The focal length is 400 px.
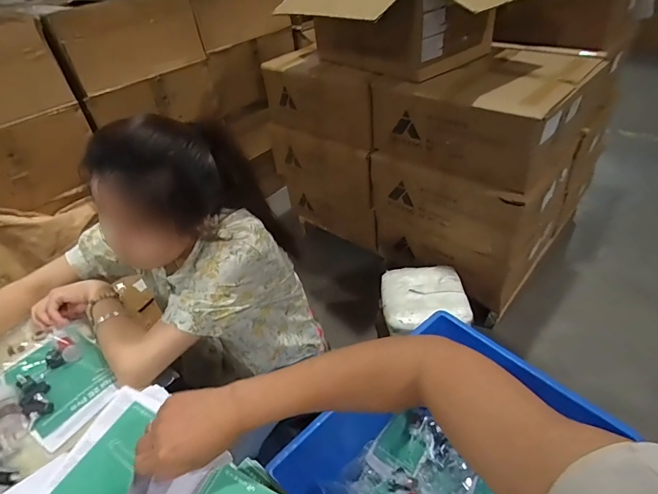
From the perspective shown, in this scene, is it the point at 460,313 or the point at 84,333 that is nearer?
the point at 84,333

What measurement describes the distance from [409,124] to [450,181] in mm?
216

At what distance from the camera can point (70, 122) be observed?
1362mm

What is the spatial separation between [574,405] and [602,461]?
77.9 cm

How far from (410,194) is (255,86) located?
1.091 metres

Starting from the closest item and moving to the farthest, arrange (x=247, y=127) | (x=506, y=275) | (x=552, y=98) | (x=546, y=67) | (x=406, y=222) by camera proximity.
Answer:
(x=552, y=98)
(x=546, y=67)
(x=506, y=275)
(x=406, y=222)
(x=247, y=127)

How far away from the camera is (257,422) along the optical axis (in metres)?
0.413

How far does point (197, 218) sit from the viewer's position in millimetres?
626

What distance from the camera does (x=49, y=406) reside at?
56.5 cm

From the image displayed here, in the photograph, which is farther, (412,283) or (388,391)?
(412,283)

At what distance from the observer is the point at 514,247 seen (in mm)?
1221

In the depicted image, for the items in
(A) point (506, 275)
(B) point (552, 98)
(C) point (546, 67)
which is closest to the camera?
(B) point (552, 98)

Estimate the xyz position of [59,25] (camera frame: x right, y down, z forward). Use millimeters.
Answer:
(-857, -702, 1267)

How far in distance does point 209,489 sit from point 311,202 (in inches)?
55.36

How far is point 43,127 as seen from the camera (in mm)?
1305

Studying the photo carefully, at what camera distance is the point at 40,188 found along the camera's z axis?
1356mm

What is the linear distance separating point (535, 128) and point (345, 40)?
72.1 centimetres

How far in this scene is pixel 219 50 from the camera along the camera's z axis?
5.623 ft

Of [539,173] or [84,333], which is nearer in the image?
[84,333]

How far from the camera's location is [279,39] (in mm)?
2002

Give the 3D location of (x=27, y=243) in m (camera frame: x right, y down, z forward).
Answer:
(-0.946, -0.010, 1.255)

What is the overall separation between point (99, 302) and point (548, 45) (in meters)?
1.615

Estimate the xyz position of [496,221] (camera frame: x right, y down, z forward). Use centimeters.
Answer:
(49.7, -7.7, 118.5)
